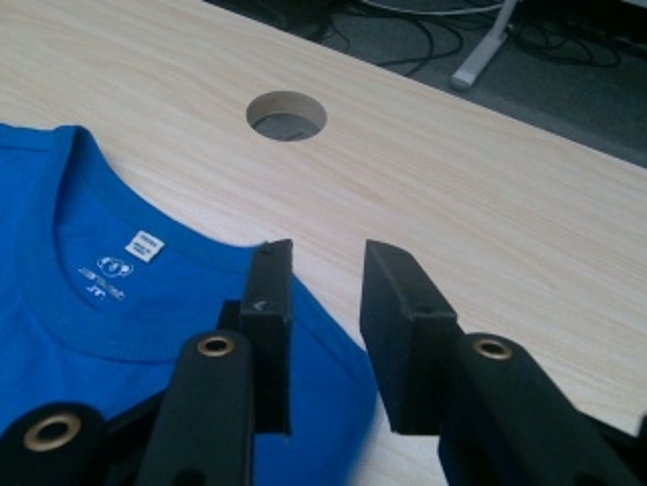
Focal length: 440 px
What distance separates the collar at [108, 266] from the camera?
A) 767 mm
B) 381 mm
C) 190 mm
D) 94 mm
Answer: C)
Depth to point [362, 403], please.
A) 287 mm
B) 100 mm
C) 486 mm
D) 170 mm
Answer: D)
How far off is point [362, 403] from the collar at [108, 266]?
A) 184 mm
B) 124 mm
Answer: B)
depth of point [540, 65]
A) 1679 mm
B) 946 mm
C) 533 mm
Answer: A)
